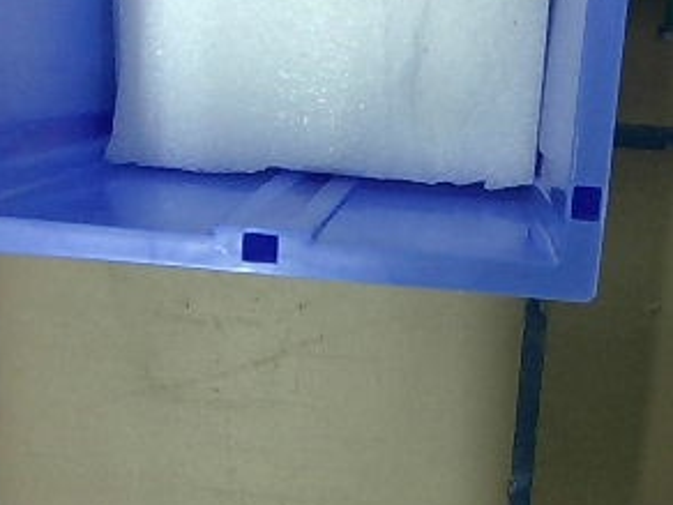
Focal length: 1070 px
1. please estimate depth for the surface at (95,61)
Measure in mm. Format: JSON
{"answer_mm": 418}
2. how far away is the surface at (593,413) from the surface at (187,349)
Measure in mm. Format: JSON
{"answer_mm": 179}
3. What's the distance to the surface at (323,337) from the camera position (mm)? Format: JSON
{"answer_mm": 464}
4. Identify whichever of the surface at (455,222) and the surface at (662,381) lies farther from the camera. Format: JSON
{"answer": "surface at (662,381)"}
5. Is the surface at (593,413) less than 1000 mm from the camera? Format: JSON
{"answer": true}
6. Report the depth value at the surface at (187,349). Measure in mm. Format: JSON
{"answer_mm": 471}
